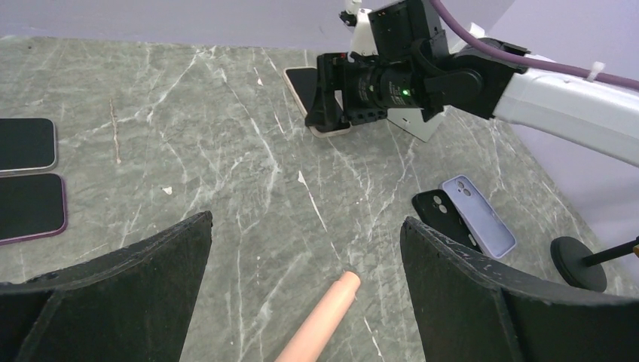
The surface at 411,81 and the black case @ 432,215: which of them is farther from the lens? The black case @ 432,215
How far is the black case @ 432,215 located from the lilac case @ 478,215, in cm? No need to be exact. Approx. 10 cm
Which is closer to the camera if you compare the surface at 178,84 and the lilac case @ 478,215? The surface at 178,84
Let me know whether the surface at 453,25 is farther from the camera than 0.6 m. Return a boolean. False
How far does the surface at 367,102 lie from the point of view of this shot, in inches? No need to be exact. Approx. 17 in
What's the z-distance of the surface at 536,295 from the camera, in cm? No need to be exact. Approx. 6 cm
